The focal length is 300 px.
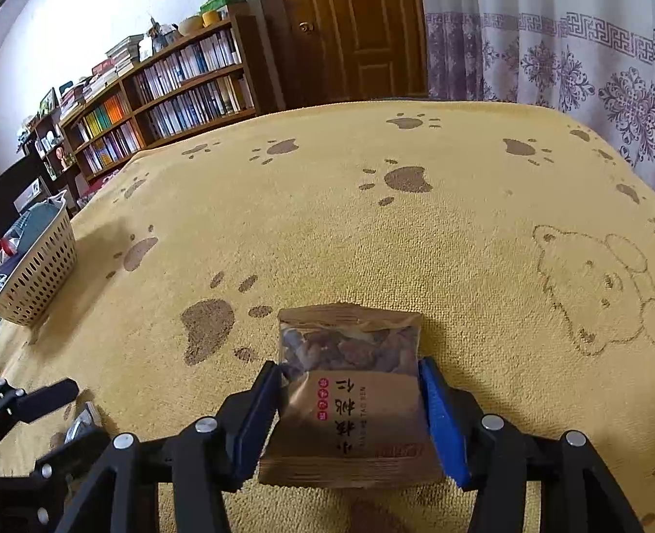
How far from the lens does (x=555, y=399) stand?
0.295 ft

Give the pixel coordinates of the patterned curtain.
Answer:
(595,61)

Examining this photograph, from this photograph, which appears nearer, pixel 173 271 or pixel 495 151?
pixel 173 271

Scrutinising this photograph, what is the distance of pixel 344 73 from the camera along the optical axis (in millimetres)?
1333

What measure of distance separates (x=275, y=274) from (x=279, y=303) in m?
0.023

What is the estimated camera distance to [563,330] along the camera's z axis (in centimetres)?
11.0

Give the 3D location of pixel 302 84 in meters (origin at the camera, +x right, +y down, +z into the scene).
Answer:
(-0.152, -0.987, 1.407)

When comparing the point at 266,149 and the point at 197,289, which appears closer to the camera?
the point at 197,289

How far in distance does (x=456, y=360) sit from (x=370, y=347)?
0.041 metres

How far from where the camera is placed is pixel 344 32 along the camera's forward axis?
3.832 feet

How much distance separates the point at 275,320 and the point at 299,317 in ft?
0.098

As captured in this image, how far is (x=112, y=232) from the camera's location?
283 millimetres

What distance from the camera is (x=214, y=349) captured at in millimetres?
149

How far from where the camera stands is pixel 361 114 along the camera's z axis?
360 millimetres

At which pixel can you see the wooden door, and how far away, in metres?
(352, 32), 1.160 metres

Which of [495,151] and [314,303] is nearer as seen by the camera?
[314,303]

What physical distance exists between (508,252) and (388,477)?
0.138 m

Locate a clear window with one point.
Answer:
(352,397)

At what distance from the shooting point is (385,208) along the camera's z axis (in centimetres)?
20.2

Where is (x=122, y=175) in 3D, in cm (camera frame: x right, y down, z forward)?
(-34.8, -15.9, 40.3)
